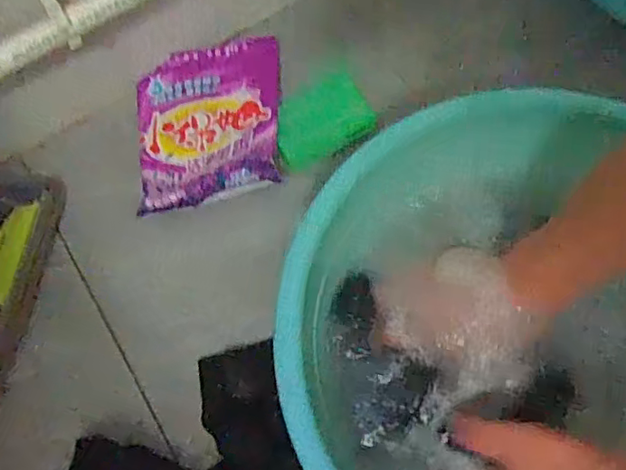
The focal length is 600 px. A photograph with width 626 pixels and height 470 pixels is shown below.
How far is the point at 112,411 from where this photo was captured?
553 millimetres

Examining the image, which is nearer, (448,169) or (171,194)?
(448,169)

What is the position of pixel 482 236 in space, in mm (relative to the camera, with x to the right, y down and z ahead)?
(150, 1, 526)

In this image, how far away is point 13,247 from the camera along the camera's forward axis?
572 mm

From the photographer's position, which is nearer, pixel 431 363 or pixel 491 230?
pixel 431 363

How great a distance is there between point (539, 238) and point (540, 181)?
0.064 m

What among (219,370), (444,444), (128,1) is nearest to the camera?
(444,444)

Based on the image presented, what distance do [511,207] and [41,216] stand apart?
0.452m

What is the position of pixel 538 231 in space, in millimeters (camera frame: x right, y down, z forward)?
(173, -2, 456)

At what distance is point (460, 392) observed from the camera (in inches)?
18.00

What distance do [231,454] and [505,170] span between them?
343 mm

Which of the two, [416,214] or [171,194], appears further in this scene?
[171,194]

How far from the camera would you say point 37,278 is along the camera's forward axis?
1.885 ft

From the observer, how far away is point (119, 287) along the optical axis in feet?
1.976

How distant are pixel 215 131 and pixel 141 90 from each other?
0.102 metres

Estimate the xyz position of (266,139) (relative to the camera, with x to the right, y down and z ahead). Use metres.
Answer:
(-0.046, -0.095, 0.591)

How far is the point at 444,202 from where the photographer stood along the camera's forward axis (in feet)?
1.724

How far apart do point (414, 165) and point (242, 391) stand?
25.9cm

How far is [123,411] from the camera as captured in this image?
0.552m

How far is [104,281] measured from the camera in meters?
0.601

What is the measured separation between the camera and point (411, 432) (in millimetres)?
451

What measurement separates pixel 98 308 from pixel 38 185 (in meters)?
0.149

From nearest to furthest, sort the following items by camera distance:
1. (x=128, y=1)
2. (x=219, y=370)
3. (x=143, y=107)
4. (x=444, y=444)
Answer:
1. (x=444, y=444)
2. (x=128, y=1)
3. (x=219, y=370)
4. (x=143, y=107)
